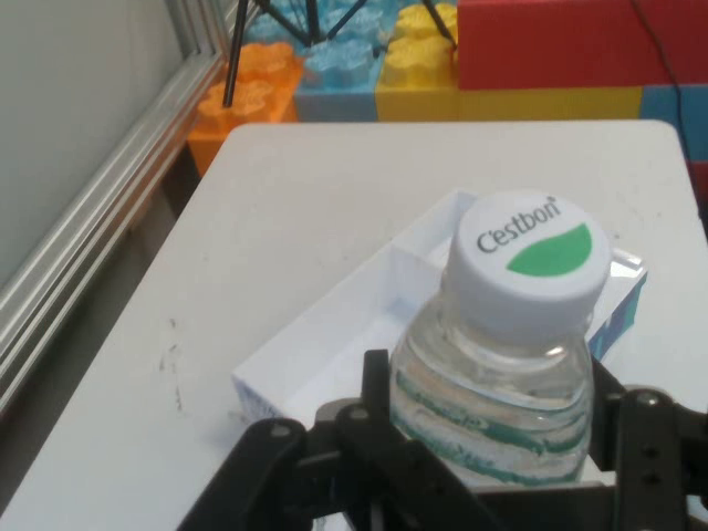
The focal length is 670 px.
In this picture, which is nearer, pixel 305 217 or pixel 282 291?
pixel 282 291

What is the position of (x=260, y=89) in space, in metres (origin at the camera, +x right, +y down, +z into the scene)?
(-0.165, -0.308, 1.176)

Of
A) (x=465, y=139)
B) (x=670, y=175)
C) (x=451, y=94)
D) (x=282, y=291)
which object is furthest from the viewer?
(x=451, y=94)

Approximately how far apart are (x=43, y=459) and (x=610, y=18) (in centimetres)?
97.7

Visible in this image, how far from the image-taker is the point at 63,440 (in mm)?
593

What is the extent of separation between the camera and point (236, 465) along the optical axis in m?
0.12

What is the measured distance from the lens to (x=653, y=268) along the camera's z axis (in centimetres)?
67.2

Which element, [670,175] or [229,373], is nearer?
[229,373]

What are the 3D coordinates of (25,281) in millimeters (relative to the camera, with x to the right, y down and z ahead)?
(-409, 22, 840)

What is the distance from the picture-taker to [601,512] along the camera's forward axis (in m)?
0.11

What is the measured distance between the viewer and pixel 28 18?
0.89 m

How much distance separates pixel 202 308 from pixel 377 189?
261 mm

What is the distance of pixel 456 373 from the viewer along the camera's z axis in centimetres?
14.6

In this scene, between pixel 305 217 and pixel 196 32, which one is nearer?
pixel 305 217

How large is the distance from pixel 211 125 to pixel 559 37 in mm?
587

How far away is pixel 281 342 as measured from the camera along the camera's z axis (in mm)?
557

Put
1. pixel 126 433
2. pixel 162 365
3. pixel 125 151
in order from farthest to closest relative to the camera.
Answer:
pixel 125 151, pixel 162 365, pixel 126 433

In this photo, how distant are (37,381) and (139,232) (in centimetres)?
33.3

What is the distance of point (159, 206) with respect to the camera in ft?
4.03

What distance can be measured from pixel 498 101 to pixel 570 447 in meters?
1.09

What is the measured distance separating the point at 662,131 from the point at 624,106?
0.32 m

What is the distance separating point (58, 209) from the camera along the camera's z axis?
963 millimetres

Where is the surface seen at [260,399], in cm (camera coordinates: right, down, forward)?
(-7.2, 10.4, 51.2)
